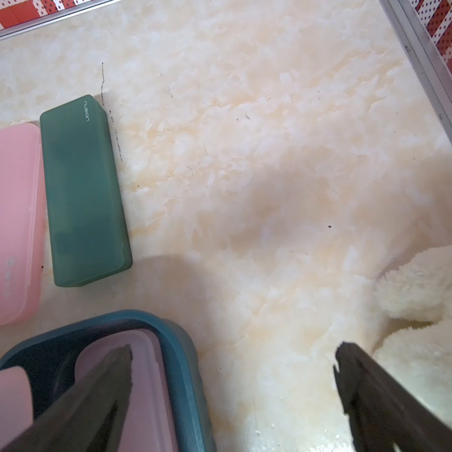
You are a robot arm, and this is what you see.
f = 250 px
<question>How far must the fingertips go to be at the loose green pencil case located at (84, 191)? A rough figure will do. Tell me briefly.</question>
<answer>About 26 cm from the loose green pencil case.</answer>
